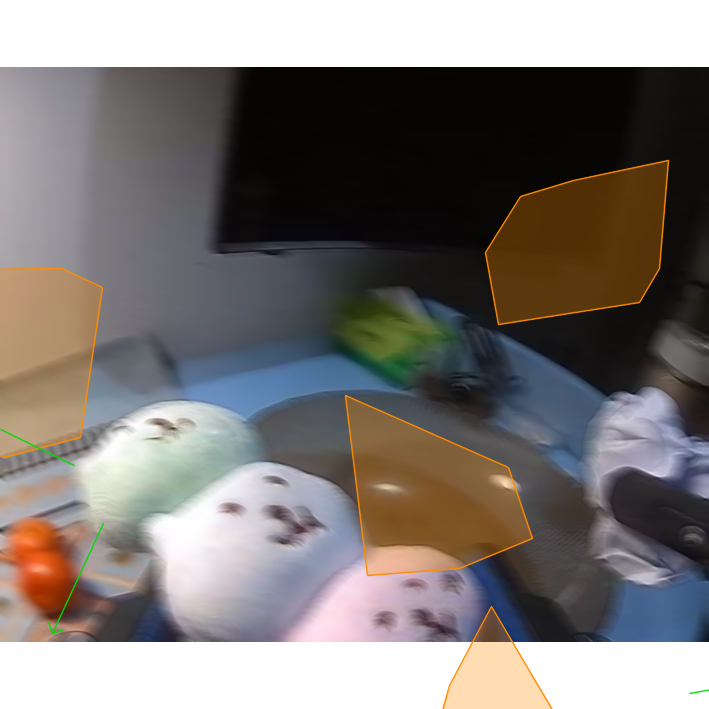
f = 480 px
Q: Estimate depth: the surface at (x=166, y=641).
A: 0.081 m
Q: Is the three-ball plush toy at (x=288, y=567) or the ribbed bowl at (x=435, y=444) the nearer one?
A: The three-ball plush toy
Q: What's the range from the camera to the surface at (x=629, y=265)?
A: 1.422 m
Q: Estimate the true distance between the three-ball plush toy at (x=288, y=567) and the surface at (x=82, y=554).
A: 0.270 m
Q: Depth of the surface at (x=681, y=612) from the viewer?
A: 0.316 m
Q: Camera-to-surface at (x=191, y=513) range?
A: 0.092 m
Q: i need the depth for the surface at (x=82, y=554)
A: 0.268 m
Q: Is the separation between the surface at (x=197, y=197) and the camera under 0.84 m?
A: Yes
